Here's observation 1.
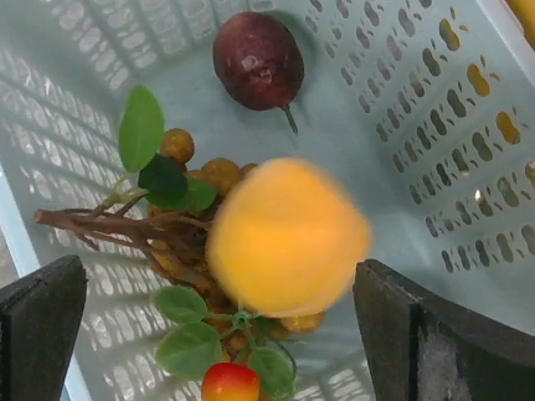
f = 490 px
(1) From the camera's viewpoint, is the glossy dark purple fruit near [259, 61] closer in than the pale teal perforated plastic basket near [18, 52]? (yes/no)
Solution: No
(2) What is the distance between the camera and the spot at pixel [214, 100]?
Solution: I'd say 34.7 centimetres.
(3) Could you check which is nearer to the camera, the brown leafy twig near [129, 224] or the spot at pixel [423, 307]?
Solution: Closer: the spot at pixel [423, 307]
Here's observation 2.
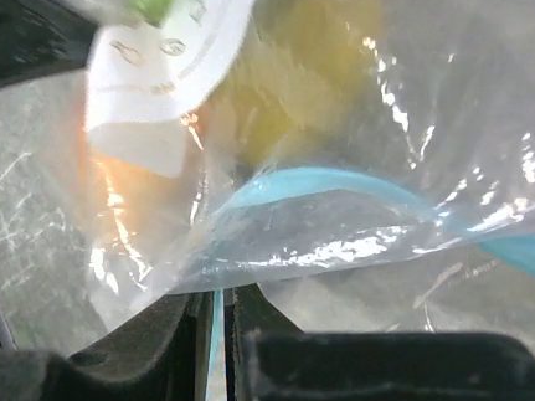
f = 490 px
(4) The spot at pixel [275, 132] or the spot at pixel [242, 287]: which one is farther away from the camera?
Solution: I think the spot at pixel [275, 132].
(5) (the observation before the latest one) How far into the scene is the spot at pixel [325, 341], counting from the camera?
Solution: 32.0 centimetres or so.
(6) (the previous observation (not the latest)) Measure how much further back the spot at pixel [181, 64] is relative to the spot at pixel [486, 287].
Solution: Around 9.2 centimetres, I think.
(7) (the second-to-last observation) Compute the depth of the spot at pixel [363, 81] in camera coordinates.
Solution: Roughly 30.4 centimetres from the viewpoint.
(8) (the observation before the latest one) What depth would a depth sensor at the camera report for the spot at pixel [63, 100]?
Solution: I'd estimate 26.7 centimetres.
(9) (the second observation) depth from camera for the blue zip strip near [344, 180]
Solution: That's 25.4 centimetres.
